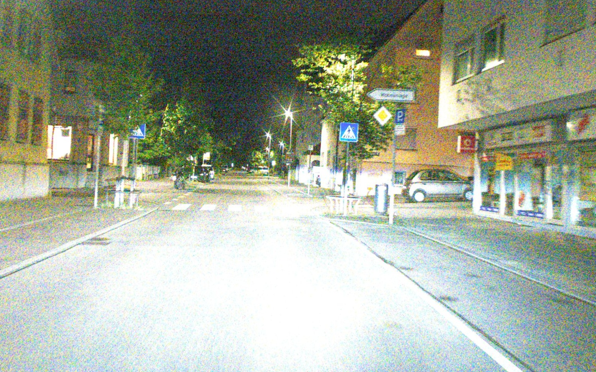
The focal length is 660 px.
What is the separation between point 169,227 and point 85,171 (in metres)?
22.9

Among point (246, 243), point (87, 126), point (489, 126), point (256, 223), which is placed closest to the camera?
point (246, 243)

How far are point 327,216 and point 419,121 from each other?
19.5 m

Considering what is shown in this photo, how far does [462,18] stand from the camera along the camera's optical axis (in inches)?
881

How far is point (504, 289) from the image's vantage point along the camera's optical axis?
29.1 ft

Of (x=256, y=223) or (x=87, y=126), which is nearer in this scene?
(x=256, y=223)

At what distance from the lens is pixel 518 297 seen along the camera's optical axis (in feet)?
27.4

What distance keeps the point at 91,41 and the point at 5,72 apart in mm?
17758

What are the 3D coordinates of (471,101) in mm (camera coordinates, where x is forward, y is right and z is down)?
(21056, 5563, -2557)

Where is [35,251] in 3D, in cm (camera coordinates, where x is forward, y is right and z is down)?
(1105, -438, 104)

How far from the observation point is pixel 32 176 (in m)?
24.7

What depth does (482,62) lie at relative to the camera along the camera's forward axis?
2053cm

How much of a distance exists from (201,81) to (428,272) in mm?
37962

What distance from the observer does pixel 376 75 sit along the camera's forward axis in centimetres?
3902

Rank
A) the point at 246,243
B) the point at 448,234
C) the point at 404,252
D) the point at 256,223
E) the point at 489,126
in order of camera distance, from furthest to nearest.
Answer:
the point at 489,126 → the point at 256,223 → the point at 448,234 → the point at 246,243 → the point at 404,252

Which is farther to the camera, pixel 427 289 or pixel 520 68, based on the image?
pixel 520 68

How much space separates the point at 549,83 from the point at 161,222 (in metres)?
10.5

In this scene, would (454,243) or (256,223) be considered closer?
(454,243)

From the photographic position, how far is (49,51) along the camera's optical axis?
26.3 metres

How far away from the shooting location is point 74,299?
7612 millimetres

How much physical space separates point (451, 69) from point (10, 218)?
49.4 feet

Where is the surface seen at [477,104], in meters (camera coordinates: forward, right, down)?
(20.53, 5.62, -2.42)

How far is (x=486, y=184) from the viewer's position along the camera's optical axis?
24224mm
